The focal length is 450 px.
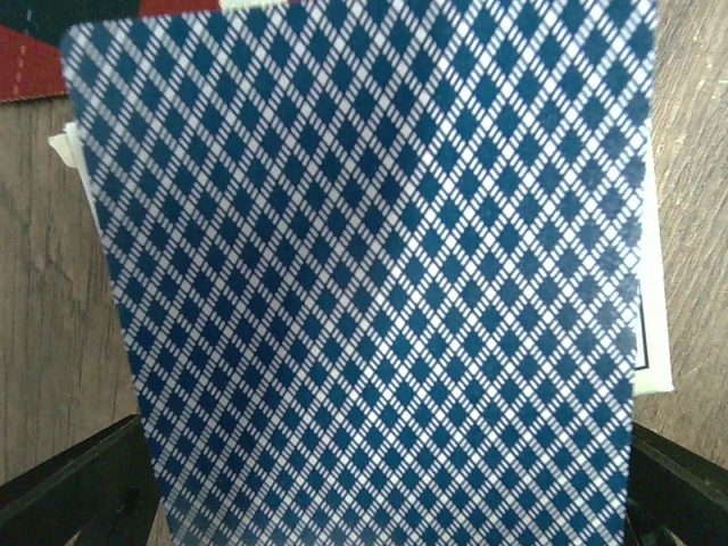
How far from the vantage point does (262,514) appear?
0.06 metres

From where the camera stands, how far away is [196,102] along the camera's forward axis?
0.05 metres

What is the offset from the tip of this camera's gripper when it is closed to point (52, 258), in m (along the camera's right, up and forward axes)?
(-0.070, 0.039, 0.001)

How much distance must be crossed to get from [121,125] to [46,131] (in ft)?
0.19

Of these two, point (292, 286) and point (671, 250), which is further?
point (671, 250)

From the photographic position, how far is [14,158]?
0.09 m

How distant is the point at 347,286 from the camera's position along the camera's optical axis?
0.05 m

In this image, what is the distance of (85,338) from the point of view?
0.10 metres

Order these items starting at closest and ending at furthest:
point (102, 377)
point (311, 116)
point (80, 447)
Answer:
point (311, 116) → point (80, 447) → point (102, 377)

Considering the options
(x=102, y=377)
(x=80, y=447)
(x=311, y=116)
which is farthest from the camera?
(x=102, y=377)

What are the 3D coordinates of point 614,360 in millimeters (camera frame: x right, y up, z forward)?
(28, -10, 51)

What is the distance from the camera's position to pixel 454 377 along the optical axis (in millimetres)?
54

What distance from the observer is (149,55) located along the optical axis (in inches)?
1.87

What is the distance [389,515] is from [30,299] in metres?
0.09

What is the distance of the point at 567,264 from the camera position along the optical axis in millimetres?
49

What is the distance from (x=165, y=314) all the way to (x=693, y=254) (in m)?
0.09

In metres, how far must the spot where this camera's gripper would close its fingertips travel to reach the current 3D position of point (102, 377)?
0.06

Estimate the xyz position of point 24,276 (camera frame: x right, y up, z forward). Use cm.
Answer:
(-7.7, 0.0, 9.8)

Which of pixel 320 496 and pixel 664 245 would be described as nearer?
pixel 320 496

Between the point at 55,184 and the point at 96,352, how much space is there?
3.8 centimetres

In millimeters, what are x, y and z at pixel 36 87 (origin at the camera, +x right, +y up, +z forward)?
(-65, 37, 86)

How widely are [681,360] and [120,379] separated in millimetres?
122

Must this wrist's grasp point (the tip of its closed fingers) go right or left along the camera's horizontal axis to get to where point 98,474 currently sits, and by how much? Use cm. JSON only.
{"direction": "left", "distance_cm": 4.3}

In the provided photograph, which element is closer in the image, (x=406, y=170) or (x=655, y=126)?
(x=406, y=170)

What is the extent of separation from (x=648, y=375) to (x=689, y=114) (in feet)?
0.16

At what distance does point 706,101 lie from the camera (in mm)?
79
